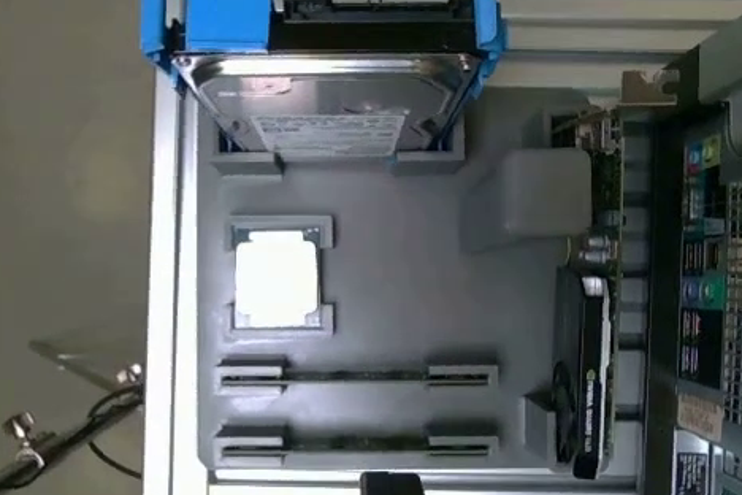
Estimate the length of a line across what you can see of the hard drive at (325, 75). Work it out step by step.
Real size ≈ 10.8 cm
Edges: (167, 72), (484, 78)
Size in the image = √((484 - 167)² + (78 - 72)²) = 317 px
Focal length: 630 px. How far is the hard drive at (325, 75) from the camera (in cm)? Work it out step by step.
Depth = focal length · real size / size in the image = 630 · 10.8 / 317 = 21.5 cm
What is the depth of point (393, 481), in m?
0.140
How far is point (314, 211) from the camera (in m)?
0.338
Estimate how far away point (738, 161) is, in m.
0.285
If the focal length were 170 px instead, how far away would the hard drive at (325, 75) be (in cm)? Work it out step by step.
Depth = focal length · real size / size in the image = 170 · 10.8 / 317 = 5.8 cm
